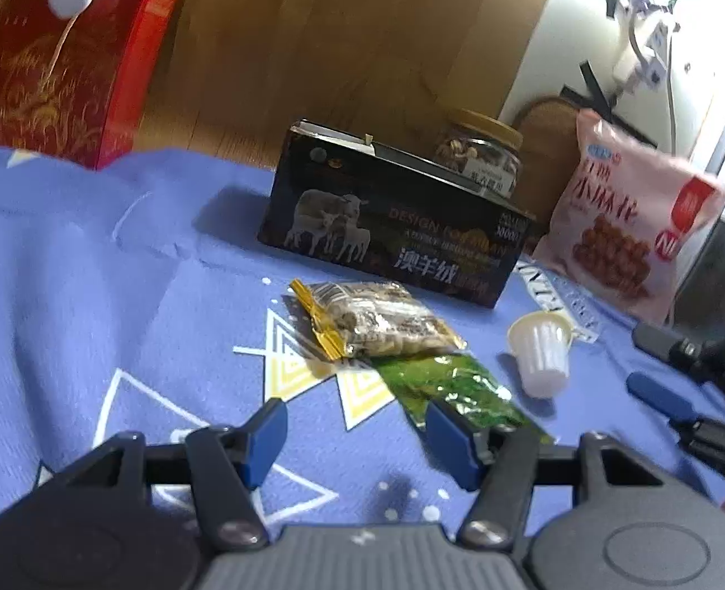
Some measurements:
Q1. Does the blue cloth near 45,284 or the white wall near 592,9 sit farther from the camera?
A1. The white wall.

Q2. Of the point at 598,207 and the red gift box near 57,61, which is a longer way from the camera?
A2. The point at 598,207.

Q3. Tell me which of the point at 197,215 and the point at 688,96 sits nearer to the lens.
A3. The point at 197,215.

Q4. How far is the point at 200,210 from me, looking through this camera? Roughly is fine.
A4. 12 inches.

Q5. How far is the point at 48,312 from me, looking through this camera? Roughly is fine.
A5. 6 inches.

Q6. Could you estimate how far the point at 308,312 is from the camera? Roughly is fine.
A6. 9 inches.

Q7. Work out how far the point at 344,343 is from the camera's viewpoint. Roughly is fine.
A7. 8 inches.

Q8. How far is the red gift box near 57,61 located from the blue cloth near 45,284? Roughly is fine.
A8. 9 inches.

